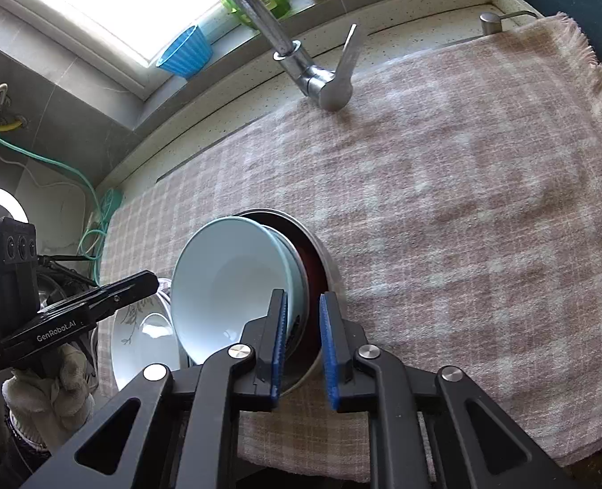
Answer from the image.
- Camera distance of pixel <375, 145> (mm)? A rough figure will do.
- 252 millimetres
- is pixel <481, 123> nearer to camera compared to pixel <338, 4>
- Yes
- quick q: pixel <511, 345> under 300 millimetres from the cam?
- Yes
